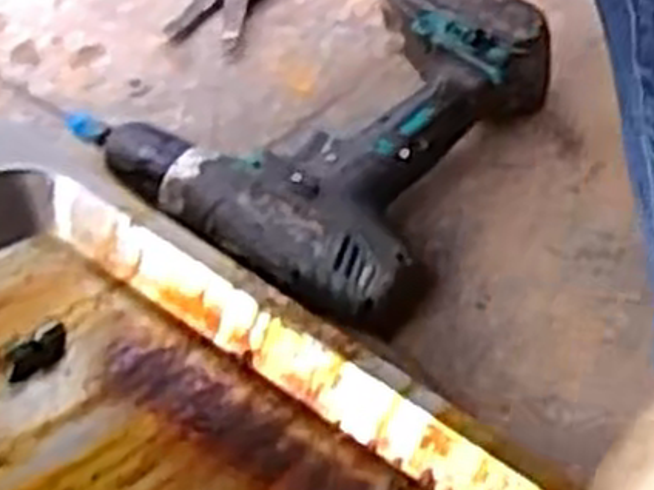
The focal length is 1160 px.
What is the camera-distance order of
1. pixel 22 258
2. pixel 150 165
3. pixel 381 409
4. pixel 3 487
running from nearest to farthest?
pixel 3 487
pixel 381 409
pixel 22 258
pixel 150 165

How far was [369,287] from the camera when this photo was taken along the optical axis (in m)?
0.590

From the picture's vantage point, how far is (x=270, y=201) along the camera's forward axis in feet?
2.006

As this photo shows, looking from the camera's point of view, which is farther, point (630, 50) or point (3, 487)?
point (3, 487)

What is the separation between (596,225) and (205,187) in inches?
8.41

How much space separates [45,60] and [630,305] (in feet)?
1.263

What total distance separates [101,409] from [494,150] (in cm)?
27.2

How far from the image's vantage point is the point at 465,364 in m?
0.607

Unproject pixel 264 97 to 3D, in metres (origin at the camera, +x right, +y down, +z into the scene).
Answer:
(-0.036, -0.088, 0.704)

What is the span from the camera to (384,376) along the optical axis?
0.523 m

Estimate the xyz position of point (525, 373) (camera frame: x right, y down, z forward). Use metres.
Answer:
(0.104, 0.068, 0.602)

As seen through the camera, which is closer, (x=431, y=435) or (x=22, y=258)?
(x=431, y=435)

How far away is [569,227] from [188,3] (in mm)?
287

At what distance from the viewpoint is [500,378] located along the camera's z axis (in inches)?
23.77

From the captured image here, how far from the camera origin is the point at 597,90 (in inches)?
26.16

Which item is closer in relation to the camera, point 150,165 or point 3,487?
point 3,487

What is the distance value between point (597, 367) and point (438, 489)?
0.460 feet

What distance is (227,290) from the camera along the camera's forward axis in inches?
21.73

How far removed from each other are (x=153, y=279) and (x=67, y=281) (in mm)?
39

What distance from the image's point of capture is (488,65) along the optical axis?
2.056 ft

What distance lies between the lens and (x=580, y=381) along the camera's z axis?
60.1 centimetres

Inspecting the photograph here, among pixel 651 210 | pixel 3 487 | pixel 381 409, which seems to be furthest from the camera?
pixel 381 409

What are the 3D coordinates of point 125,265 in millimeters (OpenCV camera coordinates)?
(-96, 10, 581)
